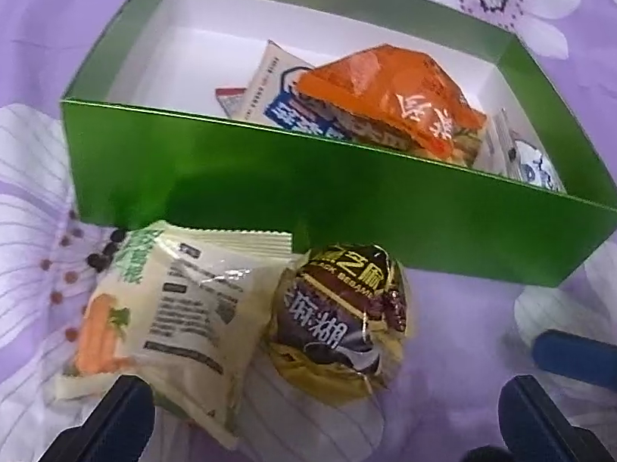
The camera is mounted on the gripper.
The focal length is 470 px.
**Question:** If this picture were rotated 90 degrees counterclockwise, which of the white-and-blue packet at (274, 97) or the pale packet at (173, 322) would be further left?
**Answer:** The white-and-blue packet

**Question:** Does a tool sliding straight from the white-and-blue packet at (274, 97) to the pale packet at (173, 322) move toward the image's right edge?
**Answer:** No

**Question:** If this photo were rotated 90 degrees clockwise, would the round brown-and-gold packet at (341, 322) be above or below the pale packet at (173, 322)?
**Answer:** Below

